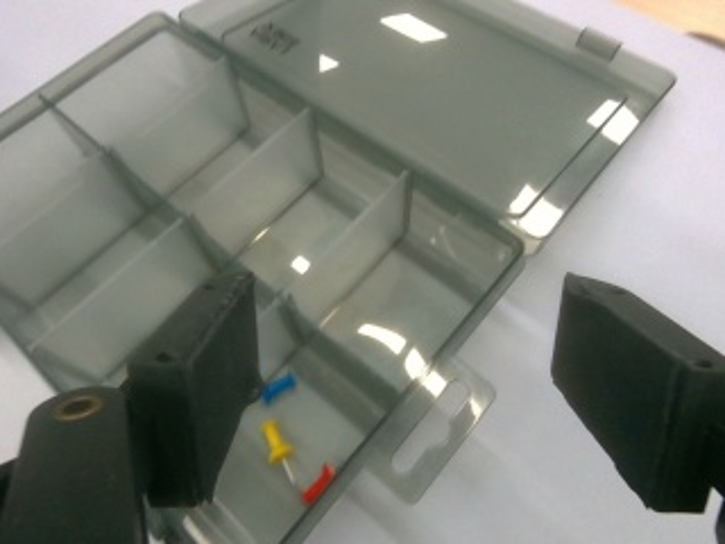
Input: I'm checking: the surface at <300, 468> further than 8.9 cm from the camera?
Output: Yes.
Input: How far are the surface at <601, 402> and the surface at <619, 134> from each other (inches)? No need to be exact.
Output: 7 in.
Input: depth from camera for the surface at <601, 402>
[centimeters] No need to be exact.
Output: 8 cm.
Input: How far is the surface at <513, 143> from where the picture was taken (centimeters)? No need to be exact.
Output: 23 cm.
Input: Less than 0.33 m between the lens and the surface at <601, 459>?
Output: Yes.
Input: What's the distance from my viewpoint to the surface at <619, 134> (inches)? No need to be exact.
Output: 9 in.
